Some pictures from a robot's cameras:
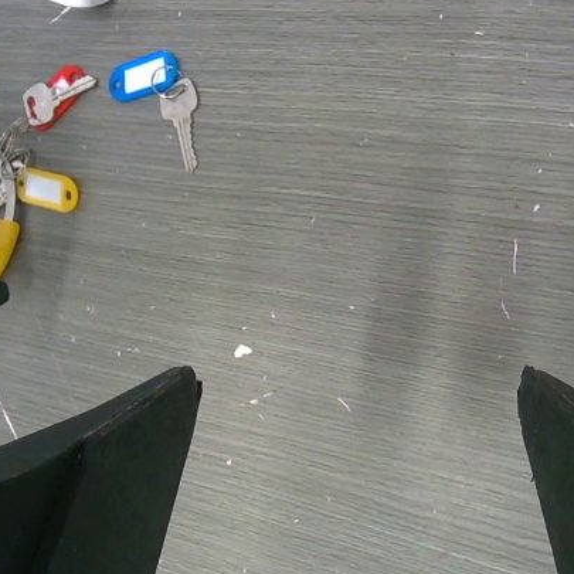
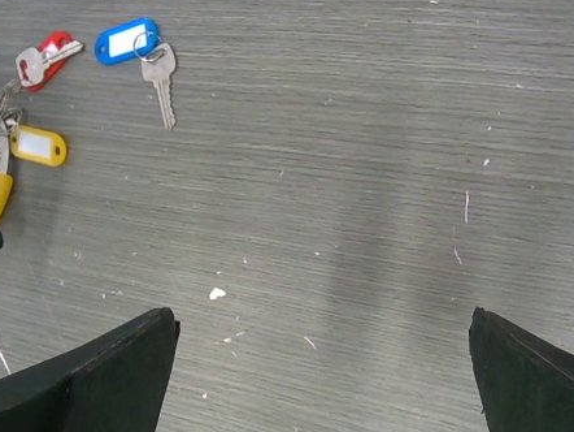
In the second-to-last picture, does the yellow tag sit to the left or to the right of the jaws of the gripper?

left

